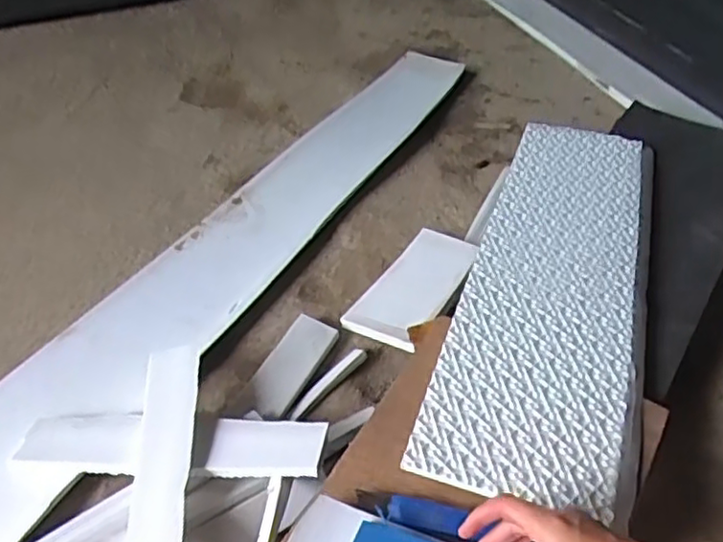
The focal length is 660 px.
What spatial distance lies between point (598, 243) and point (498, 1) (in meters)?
0.84

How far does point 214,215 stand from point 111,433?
0.33 metres

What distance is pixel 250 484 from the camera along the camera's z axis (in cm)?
56.5

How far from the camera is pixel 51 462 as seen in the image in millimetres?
609

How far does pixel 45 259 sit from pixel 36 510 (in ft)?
1.17

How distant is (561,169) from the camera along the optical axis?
811 mm

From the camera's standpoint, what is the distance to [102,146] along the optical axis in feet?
3.40

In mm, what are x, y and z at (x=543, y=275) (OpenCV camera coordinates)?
(188, 4, 664)

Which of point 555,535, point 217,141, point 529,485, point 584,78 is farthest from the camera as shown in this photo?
point 584,78

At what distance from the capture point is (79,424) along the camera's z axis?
2.079ft

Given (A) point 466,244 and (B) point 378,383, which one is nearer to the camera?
(B) point 378,383

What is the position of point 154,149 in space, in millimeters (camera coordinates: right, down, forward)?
(-298, -175, 986)

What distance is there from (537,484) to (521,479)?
1.3cm

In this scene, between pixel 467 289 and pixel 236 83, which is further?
pixel 236 83

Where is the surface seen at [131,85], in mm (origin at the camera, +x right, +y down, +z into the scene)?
(-372, -301, 1116)

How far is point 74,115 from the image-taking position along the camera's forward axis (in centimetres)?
108.6

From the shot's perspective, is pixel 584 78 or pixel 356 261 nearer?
pixel 356 261

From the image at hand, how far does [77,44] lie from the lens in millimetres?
1210

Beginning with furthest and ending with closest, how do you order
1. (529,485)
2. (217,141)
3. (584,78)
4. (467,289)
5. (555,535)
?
(584,78) > (217,141) > (467,289) > (529,485) > (555,535)

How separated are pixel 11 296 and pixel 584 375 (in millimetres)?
644

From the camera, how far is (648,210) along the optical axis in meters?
0.78

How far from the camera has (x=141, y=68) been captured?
113.9 centimetres
